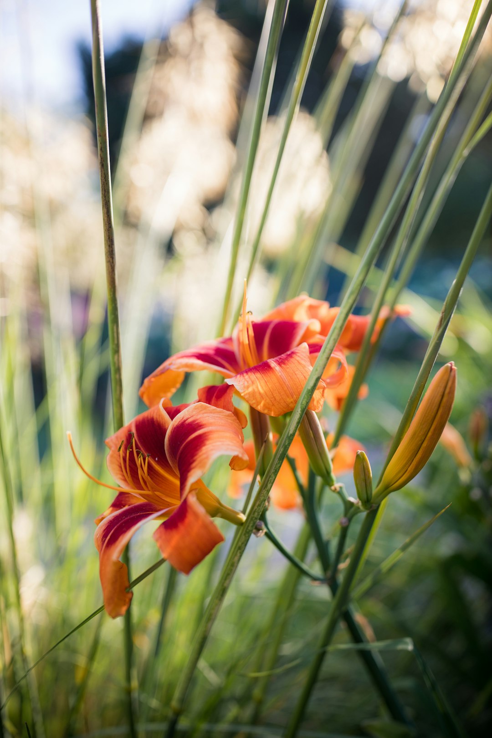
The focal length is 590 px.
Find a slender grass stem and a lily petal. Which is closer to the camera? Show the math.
Slender grass stem: at (404, 240), depth ≈ 28.5 cm
Lily petal: at (114, 548), depth ≈ 22.0 cm
Compare the depths: 22.0 < 28.5
Answer: lily petal
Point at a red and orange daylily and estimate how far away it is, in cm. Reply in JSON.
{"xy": [271, 357], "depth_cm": 29.5}
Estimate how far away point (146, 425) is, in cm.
26.4
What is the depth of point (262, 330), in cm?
29.0
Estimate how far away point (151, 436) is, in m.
0.265
